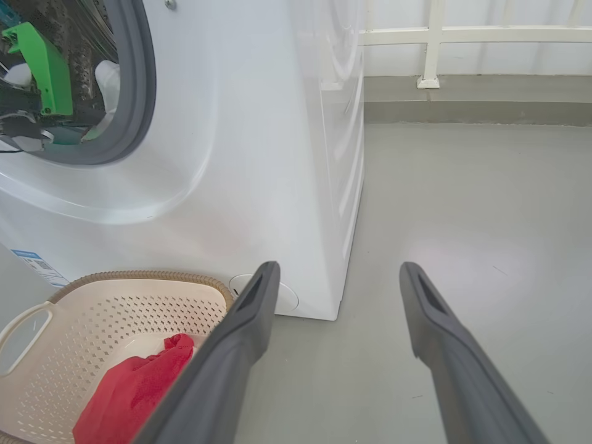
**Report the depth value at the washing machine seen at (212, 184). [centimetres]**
around 31.9 centimeters

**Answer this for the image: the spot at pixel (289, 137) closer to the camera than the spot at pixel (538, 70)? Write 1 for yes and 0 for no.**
1

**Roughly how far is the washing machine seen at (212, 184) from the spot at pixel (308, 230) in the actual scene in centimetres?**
around 11.0 centimeters

